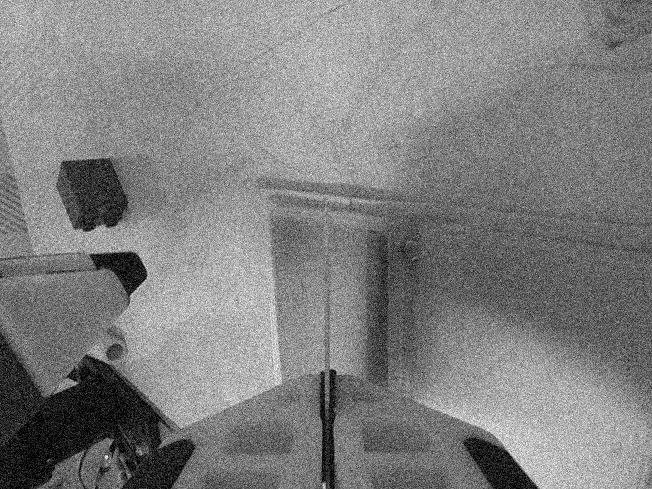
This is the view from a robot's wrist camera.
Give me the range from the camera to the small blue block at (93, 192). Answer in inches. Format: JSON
{"result_in": 10.9}

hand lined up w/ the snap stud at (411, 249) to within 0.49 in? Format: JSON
{"result": false}

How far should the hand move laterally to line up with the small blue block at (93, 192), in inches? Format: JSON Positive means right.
{"right_in": -6.3}

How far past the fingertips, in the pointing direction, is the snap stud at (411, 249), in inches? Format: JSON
{"result_in": 2.0}

